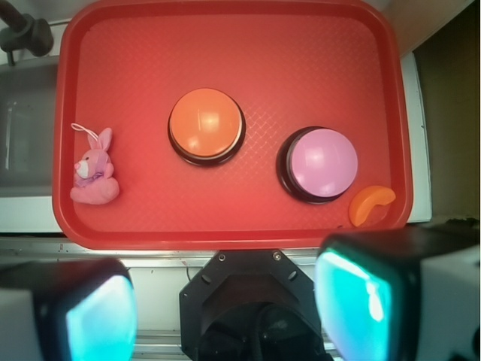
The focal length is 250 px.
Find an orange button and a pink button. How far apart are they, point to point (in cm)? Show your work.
Orange button: at (207, 126), depth ≈ 25.4 cm
Pink button: at (322, 163), depth ≈ 25.1 cm
Difference across the image ≈ 12.4 cm
Depth difference = 25.4 - 25.1 = 0.3 cm
Distance = sqrt(difference across the image^2 + depth difference^2) = sqrt(12.4^2 + 0.3^2) = 12.4 cm
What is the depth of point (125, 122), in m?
0.28
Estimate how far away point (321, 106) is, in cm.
29.1
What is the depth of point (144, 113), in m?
0.29
